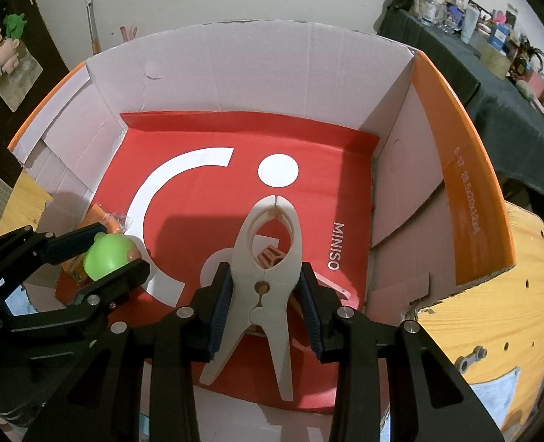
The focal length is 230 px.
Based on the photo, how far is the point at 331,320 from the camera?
7.7 centimetres

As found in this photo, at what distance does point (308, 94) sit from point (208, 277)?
0.144m

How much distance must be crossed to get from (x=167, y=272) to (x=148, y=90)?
0.519ft

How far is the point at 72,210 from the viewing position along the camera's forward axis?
0.520 feet

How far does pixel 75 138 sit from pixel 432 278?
27.9 cm

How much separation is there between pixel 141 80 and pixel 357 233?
0.219 meters

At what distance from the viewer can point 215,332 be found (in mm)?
75

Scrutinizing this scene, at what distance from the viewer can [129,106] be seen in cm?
17.2

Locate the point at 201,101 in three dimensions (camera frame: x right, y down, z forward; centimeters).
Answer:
(-5.9, -10.0, 16.3)

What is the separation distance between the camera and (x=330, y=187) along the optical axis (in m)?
0.168

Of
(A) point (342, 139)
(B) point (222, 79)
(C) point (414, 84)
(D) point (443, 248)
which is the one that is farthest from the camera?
(A) point (342, 139)

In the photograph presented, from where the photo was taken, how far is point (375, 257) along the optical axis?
5.62 inches

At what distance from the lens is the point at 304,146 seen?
0.597 feet

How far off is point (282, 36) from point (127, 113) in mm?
175

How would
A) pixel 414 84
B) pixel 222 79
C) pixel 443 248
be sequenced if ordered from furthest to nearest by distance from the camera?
1. pixel 222 79
2. pixel 414 84
3. pixel 443 248

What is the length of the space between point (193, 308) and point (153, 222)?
0.346ft

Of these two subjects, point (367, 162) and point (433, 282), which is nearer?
point (433, 282)

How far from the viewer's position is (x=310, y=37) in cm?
10.0

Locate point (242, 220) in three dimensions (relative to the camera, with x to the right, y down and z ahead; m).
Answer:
(-0.021, -0.001, 0.161)

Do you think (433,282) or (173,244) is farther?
(173,244)

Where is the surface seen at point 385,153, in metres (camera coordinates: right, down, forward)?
(0.088, -0.051, 0.153)

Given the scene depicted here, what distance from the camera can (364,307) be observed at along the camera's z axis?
0.428ft
